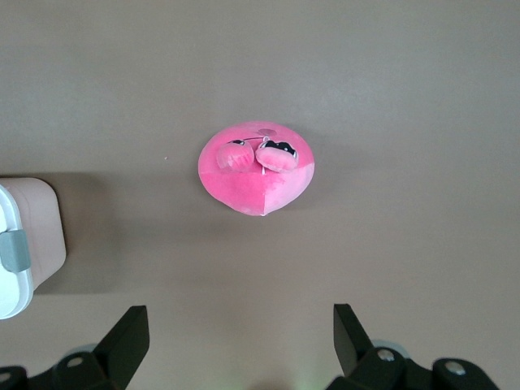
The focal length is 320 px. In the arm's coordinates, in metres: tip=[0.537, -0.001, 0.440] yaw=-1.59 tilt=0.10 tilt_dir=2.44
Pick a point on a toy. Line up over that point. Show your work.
Toy: at (256, 167)
Where the gripper would land: (265, 197)
Offset right in the picture ~ -0.010 m
Offset up in the picture ~ 0.046 m
Picture right, in the arm's axes = (cos(yaw), sin(yaw)) = (cos(-1.59), sin(-1.59)) = (-0.019, -1.000)
Picture up, in the arm's axes = (-sin(yaw), cos(yaw)) = (1.000, -0.019)
Move = offset right * picture right + offset up * picture up = -0.010 * (-0.019, -1.000) + 0.046 * (1.000, -0.019) = (0.046, 0.009) m
New position = tip + move = (0.537, -0.001) + (0.046, 0.009) = (0.583, 0.008) m
Length of the move = sqrt(0.046**2 + 0.009**2) = 0.047 m
Lined up already (within 0.02 m)? 0.047 >= 0.02, so no
